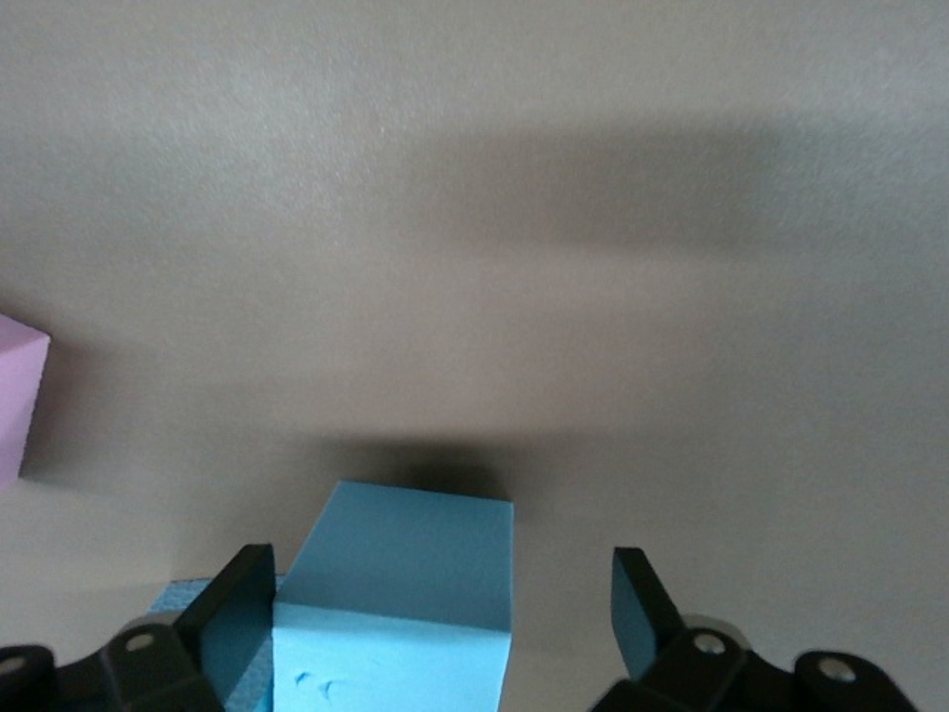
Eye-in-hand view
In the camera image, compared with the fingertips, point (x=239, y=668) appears lower.
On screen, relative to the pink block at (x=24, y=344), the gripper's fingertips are lower.
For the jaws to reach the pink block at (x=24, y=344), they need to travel 0.129 meters left, 0.066 meters up and 0.016 meters forward.
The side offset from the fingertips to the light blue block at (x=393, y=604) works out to 0.011 meters left.
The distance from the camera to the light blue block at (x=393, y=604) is 0.143 meters.
